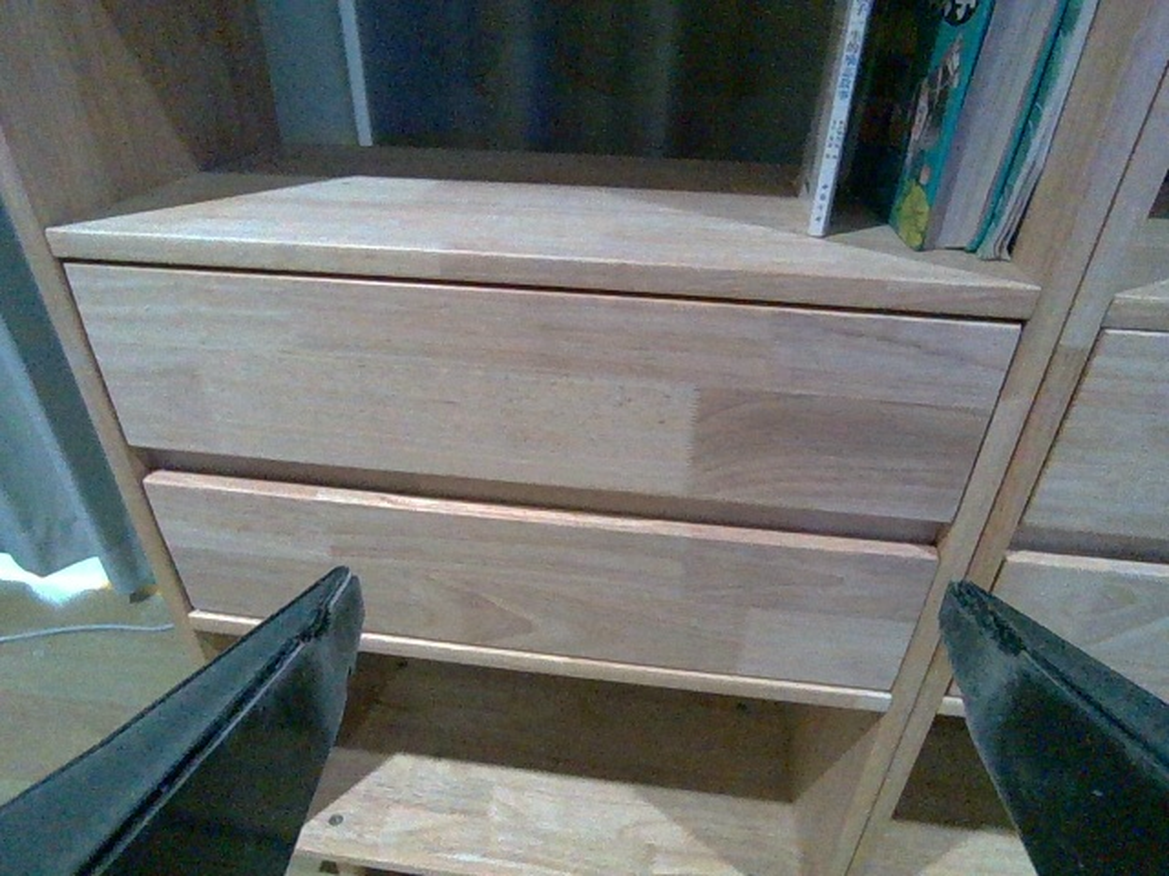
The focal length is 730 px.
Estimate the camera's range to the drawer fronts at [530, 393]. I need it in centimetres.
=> Approximately 43.0 cm.
